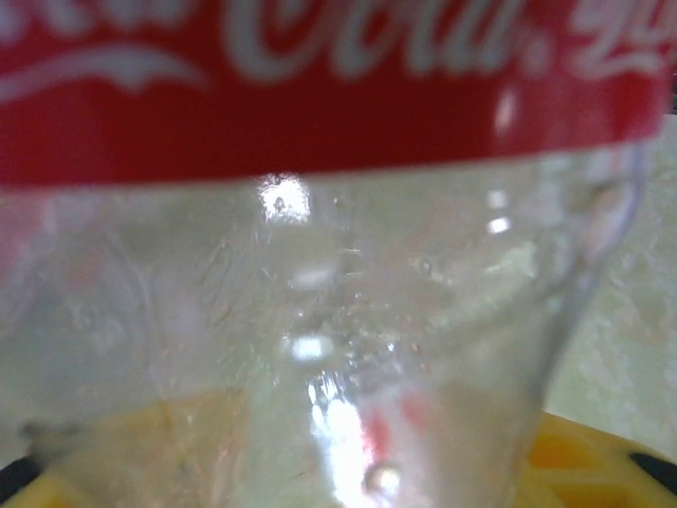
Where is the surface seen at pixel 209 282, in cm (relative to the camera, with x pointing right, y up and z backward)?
(-7.3, -1.6, -23.6)

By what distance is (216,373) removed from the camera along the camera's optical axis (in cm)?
22.1

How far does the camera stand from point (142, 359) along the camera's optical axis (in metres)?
0.21

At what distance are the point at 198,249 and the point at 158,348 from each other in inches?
2.32

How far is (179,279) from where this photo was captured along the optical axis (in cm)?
23.2

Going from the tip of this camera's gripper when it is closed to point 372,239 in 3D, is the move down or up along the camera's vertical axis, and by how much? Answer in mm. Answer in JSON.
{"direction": "up", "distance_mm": 39}

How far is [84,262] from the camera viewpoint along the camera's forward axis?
22.4 centimetres

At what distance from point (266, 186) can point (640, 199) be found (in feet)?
1.23

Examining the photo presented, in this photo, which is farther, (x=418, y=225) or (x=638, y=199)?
(x=638, y=199)

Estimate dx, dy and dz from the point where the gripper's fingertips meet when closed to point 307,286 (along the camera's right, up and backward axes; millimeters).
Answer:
(-20, 10, -158)

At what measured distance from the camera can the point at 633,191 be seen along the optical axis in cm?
40.9

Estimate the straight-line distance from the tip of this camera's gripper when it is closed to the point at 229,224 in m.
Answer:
0.18

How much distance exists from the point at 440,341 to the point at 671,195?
0.34 m

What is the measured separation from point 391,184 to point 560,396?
0.633 ft

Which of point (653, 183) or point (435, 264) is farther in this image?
point (653, 183)

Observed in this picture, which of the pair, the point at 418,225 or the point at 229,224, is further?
the point at 418,225

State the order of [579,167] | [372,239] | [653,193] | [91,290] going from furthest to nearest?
1. [653,193]
2. [579,167]
3. [372,239]
4. [91,290]

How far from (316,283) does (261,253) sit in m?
0.04

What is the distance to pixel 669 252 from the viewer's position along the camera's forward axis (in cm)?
39.8

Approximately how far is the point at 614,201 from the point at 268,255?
1.121ft

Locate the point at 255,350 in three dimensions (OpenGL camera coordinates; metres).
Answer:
(-0.046, -0.054, -0.231)

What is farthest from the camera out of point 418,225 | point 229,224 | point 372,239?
point 418,225

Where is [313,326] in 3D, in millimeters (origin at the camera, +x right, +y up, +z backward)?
(-15, -43, -246)

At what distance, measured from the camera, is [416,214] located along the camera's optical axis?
307mm

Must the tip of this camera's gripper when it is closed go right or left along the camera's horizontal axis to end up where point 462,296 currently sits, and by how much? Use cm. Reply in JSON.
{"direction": "right", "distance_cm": 8.8}

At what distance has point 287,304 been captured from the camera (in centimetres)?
24.6

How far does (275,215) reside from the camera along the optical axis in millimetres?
262
